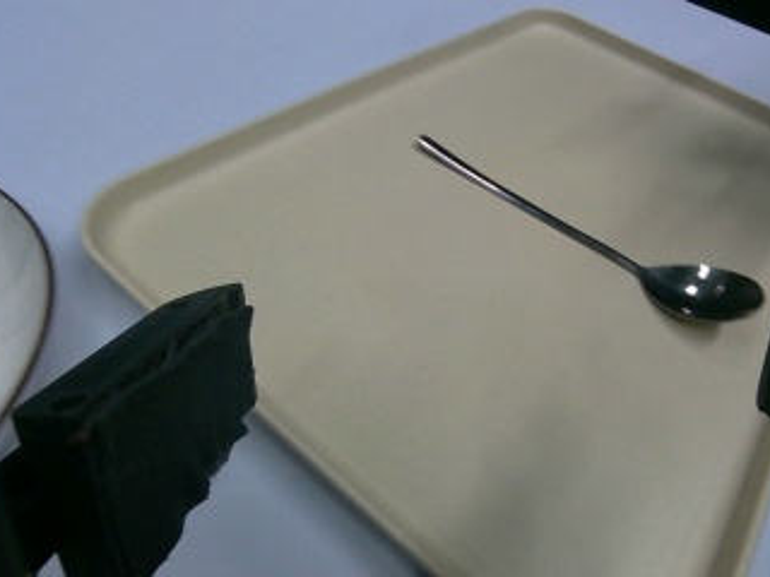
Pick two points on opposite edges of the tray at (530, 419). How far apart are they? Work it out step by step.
Real span ≈ 26.9 cm
Edge pixels: (194, 151), (759, 413)
Span in pixels = √((759 − 194)² + (413 − 151)²) = 623 px
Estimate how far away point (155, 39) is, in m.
0.32
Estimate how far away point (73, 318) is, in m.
0.19
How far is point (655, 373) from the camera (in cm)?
21.0
